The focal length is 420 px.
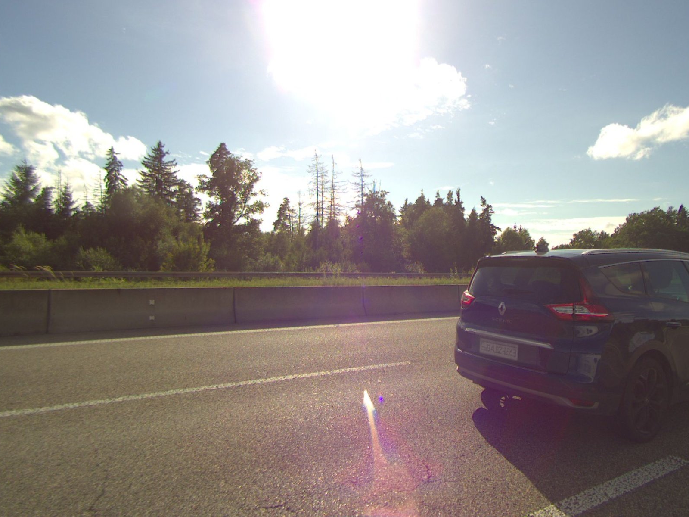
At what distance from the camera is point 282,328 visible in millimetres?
8928

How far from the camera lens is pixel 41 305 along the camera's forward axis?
27.4 ft

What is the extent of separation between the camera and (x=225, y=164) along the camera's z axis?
70.0 meters

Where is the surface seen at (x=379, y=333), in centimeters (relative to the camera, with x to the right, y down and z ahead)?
(22, 45, 264)

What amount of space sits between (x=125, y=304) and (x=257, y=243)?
2440 inches

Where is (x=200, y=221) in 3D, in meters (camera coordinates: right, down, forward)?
(-23.58, -5.80, 70.69)

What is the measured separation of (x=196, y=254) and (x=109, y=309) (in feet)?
79.1

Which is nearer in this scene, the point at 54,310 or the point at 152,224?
the point at 54,310

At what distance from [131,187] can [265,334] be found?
217 feet

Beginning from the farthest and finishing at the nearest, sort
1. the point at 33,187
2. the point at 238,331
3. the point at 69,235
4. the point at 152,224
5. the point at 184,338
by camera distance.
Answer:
the point at 33,187
the point at 152,224
the point at 69,235
the point at 238,331
the point at 184,338

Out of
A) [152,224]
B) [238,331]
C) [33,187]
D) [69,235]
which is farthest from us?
[33,187]

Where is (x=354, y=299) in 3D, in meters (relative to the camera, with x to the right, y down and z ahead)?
(0.28, 1.09, 11.57)

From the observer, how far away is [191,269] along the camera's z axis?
26648 mm

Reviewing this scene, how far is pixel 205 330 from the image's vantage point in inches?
335

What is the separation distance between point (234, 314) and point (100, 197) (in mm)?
76452

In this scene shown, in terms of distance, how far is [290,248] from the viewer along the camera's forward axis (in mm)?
66456

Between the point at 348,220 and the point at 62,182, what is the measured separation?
45635 millimetres

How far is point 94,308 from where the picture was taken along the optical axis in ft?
28.7

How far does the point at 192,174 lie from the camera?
6853cm

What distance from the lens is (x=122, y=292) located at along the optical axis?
901 cm

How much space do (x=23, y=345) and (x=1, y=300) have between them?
159 cm

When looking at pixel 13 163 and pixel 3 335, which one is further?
pixel 13 163

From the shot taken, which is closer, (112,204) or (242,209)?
(112,204)
